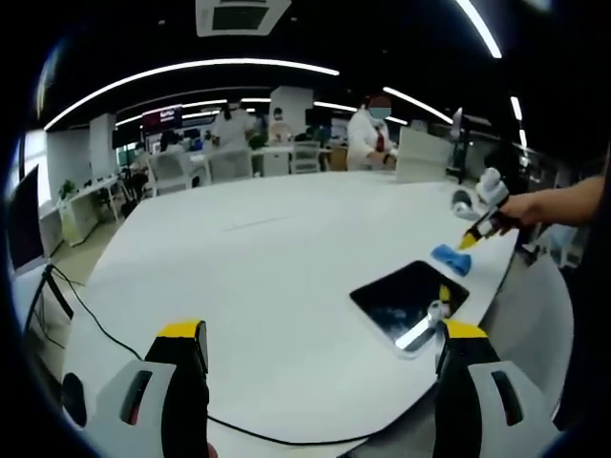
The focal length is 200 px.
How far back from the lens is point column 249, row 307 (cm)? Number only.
31.1

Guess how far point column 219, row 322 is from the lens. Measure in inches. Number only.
10.7

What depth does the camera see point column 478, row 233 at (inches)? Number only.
13.7

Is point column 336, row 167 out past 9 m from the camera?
no

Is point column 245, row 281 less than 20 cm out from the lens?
no

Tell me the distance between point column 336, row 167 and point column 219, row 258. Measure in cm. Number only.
394.0

